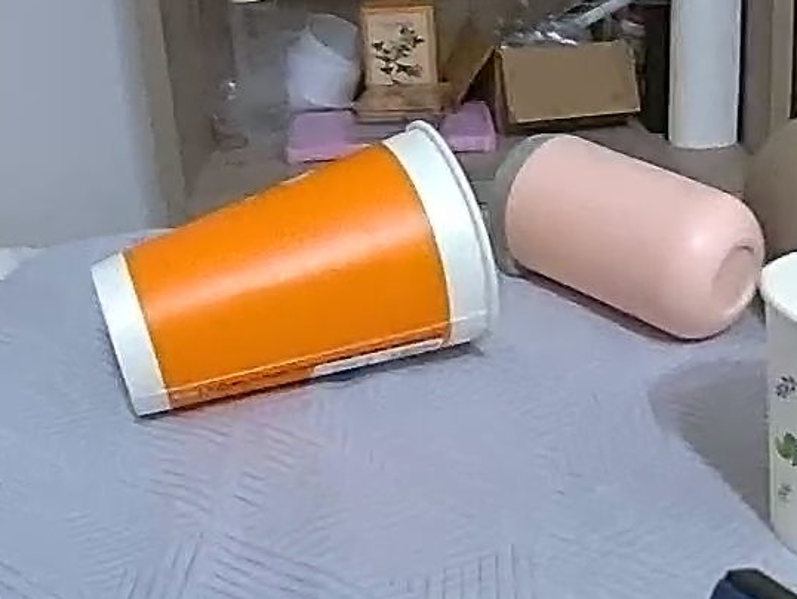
### For the pink cup at <628, 252> to have a larger x coordinate than the orange cup at <295, 294>, which way must the x-axis increase across the image: right or left?
A) right
B) left
A

### If the pink cup at <628, 252> were spun around to face directly toward the orange cup at <295, 294>, which side of the picture would it be facing, left or right?
A) right
B) left
B

